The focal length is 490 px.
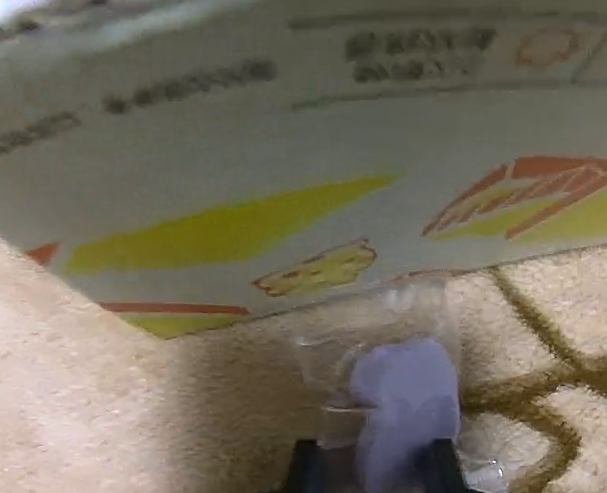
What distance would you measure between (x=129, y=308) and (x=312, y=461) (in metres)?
0.05

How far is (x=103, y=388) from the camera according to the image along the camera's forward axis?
0.13 meters

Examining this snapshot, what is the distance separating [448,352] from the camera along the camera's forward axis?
12.9 centimetres

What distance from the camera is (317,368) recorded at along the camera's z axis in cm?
12.8

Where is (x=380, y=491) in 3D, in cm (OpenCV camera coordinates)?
(1.8, 6.0, 11.0)

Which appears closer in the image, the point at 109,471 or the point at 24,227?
the point at 24,227

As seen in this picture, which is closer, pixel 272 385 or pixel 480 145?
pixel 480 145

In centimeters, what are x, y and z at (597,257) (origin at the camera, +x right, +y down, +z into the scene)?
(9.4, 0.1, 13.8)

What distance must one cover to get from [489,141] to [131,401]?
0.361ft

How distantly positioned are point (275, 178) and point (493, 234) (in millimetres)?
63

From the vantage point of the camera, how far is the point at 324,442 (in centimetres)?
11.8

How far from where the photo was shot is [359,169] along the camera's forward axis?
6.8cm

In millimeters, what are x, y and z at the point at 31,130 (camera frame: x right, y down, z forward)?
(-27, -12, 43)

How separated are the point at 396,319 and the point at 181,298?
2.37 inches

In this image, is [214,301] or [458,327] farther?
[458,327]

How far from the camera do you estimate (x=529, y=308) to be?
133 mm

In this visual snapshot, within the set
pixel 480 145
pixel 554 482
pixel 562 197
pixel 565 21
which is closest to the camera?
pixel 565 21

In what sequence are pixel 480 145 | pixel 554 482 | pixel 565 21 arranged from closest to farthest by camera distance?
pixel 565 21
pixel 480 145
pixel 554 482

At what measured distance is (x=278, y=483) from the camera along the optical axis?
0.382 feet

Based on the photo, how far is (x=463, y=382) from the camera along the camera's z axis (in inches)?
4.96

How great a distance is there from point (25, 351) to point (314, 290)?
0.09 m

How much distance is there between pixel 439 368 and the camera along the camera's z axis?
116 mm

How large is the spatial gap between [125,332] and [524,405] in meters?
0.12
